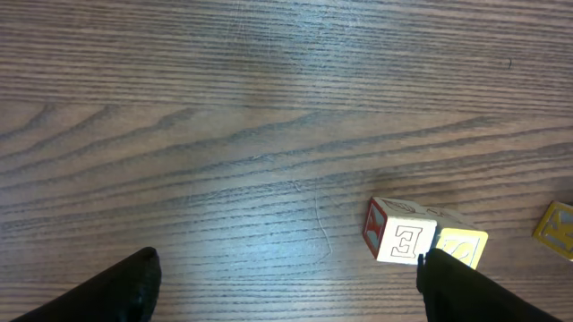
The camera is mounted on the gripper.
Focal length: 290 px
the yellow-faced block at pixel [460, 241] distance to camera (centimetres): 17
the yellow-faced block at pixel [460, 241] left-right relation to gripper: right
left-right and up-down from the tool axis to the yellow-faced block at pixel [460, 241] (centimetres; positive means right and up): (10, -5)
